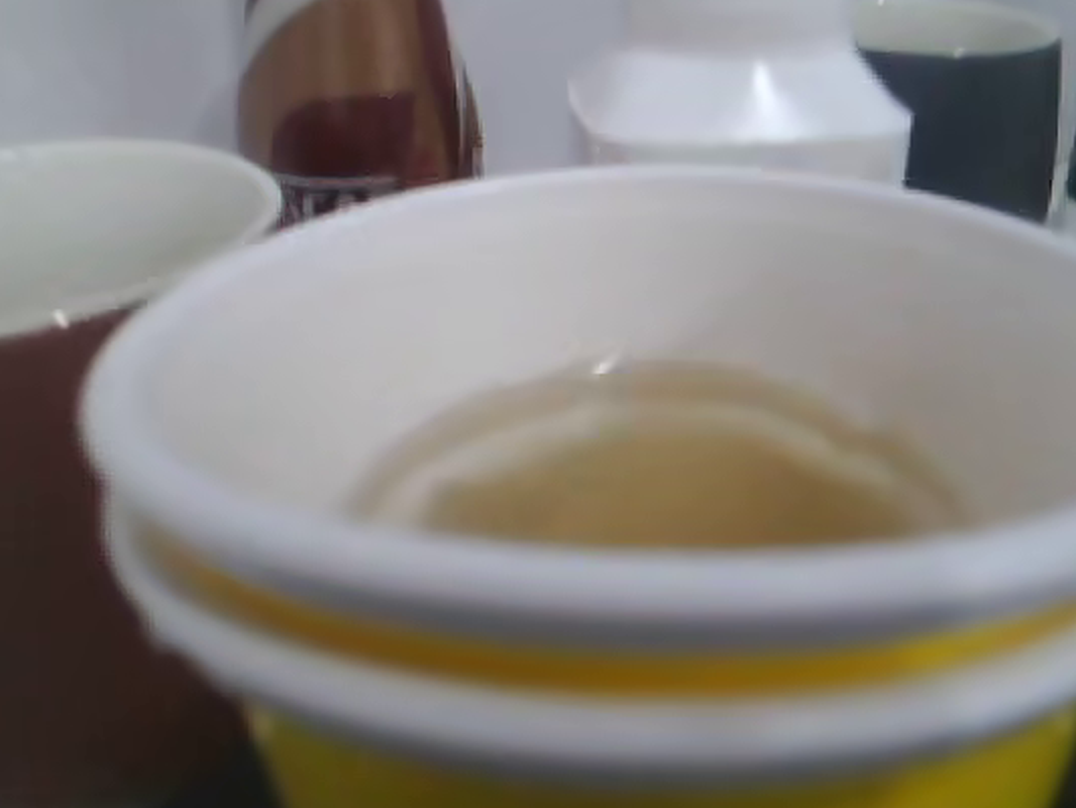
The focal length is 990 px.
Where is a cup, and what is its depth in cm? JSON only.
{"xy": [976, 67], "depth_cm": 25.2}
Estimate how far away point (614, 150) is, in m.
0.159
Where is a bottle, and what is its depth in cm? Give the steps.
Pixel: (360, 114)
Opposite edges: (242, 81), (445, 28)
Apparent span = √((445 - 242)² + (81 - 28)²) = 210 px
True span ≈ 4.7 cm
Depth = focal length × true span / apparent span = 990 × 4.7 / 210 = 22.2 cm
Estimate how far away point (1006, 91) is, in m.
0.257
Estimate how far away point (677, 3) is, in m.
0.163
